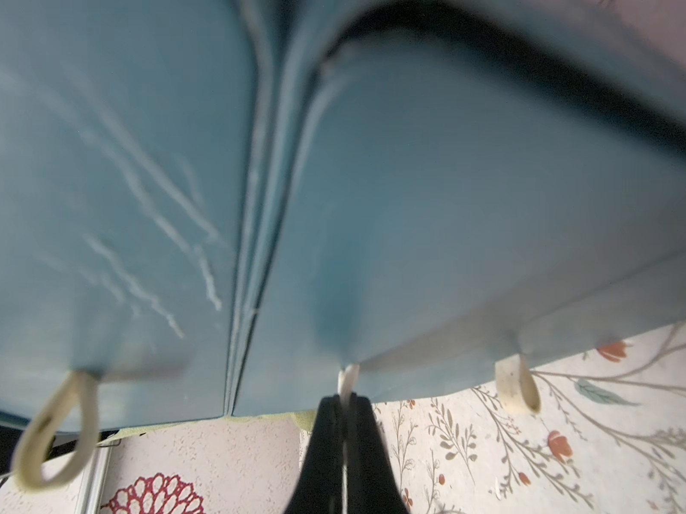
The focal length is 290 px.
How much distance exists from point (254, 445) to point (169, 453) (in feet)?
0.552

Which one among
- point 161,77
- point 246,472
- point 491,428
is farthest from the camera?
point 246,472

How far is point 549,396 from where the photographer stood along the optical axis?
0.148m

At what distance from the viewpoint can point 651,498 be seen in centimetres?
11.1

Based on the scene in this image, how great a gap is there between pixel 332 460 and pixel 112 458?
729mm

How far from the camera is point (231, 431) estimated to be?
643 mm

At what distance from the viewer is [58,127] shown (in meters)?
0.033

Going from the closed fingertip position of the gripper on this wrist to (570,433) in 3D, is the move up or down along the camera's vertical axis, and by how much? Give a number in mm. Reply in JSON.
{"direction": "down", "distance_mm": 29}

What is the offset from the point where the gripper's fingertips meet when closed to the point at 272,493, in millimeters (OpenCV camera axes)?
(-156, 432, 540)

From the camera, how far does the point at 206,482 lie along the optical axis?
1.977 feet

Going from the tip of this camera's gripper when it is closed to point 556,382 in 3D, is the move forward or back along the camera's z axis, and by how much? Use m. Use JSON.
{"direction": "forward", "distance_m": 0.050}

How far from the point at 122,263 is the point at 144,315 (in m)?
0.015

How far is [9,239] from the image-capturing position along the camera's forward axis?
0.040 meters

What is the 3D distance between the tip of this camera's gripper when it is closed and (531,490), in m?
0.132

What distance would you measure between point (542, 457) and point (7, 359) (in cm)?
20.9

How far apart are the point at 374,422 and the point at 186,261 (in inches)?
2.52

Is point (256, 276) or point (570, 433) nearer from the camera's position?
point (256, 276)

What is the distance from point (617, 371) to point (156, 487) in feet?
2.487

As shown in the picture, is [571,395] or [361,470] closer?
[361,470]

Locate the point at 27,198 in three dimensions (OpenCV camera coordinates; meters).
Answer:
(-0.041, -0.007, 0.037)

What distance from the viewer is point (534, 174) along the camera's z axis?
0.042 meters

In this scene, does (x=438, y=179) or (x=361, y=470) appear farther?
(x=361, y=470)

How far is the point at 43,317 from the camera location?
5.1 centimetres

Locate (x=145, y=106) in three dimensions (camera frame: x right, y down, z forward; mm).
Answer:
(-23, -17, 34)

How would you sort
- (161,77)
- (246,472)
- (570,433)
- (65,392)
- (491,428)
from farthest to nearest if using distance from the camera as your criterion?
(246,472)
(491,428)
(570,433)
(65,392)
(161,77)

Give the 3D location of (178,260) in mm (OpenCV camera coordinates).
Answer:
(-27, 0, 47)

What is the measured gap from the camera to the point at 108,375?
78mm
